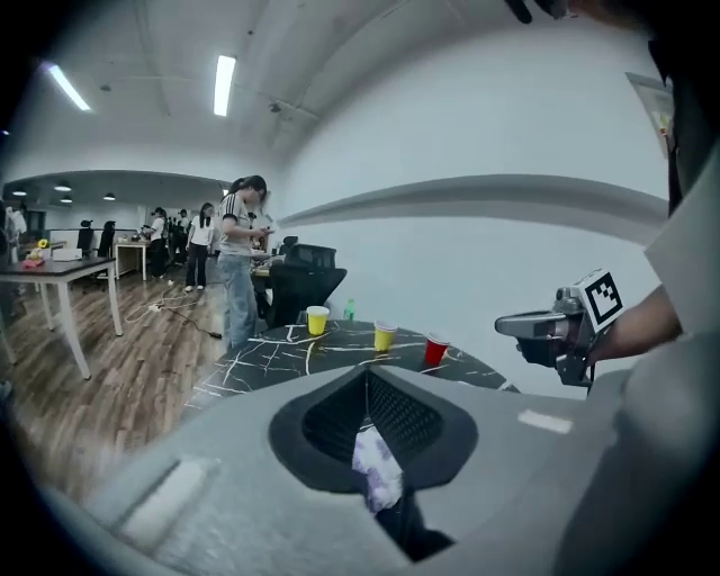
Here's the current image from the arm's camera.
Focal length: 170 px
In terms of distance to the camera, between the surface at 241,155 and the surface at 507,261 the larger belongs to the surface at 241,155.
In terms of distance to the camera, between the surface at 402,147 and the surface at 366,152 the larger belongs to the surface at 366,152.
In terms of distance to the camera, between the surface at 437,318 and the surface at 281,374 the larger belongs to the surface at 437,318.
